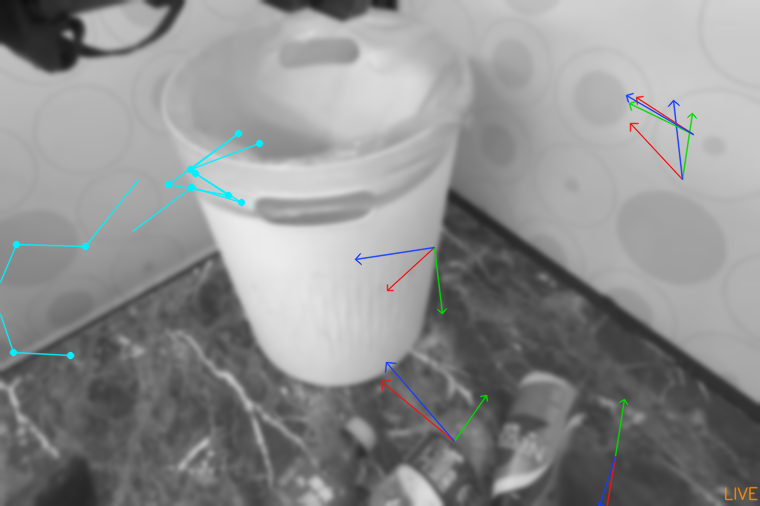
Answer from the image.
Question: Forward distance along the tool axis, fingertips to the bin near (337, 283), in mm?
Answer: 269

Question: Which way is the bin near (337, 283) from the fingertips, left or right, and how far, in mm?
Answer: 14 right

